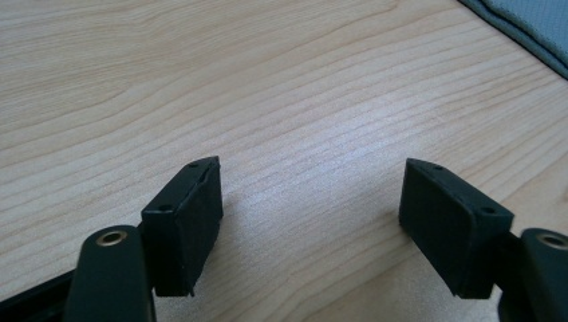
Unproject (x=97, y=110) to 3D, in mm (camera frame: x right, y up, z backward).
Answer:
(-84, 23, -130)

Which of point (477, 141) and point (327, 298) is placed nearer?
point (327, 298)

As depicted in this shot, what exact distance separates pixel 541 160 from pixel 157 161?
157mm

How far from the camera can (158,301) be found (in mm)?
85

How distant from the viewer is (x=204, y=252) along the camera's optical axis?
78 mm

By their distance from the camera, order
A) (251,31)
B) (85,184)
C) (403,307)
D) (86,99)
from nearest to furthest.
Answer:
(403,307) < (85,184) < (86,99) < (251,31)

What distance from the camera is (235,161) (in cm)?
11.7

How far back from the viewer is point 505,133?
0.125 meters

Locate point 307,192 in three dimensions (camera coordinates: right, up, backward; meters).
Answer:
(0.009, -0.012, -0.111)

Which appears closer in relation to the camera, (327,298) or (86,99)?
(327,298)

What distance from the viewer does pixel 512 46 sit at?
154 mm

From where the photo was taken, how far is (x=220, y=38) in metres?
0.156

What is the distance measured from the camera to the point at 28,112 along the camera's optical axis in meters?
0.129

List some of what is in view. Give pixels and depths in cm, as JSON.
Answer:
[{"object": "grey cloth", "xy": [529, 27], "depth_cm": 15.0}]

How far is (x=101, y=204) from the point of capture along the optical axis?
0.354ft

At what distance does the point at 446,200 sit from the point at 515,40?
0.467 ft

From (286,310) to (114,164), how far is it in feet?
0.284

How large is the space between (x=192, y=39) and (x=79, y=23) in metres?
0.067
